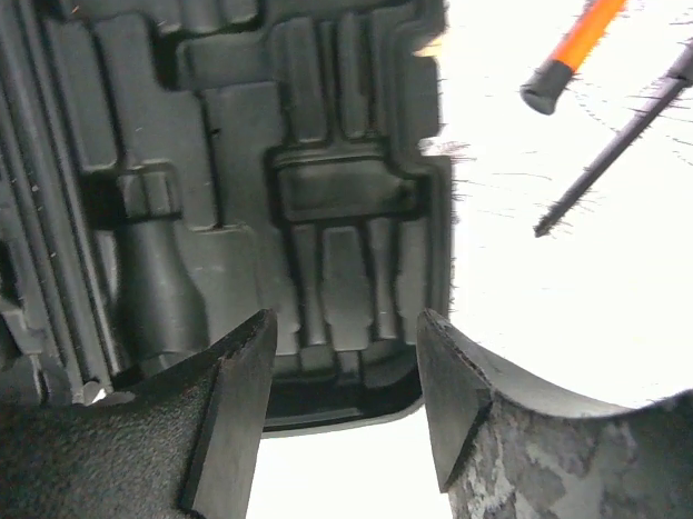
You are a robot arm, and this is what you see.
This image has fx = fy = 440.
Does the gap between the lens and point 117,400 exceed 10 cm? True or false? False
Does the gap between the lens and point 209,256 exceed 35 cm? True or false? False
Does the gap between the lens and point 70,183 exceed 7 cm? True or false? True
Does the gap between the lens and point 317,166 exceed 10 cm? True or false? True
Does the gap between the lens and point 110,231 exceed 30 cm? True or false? False
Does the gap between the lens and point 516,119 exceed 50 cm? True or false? False
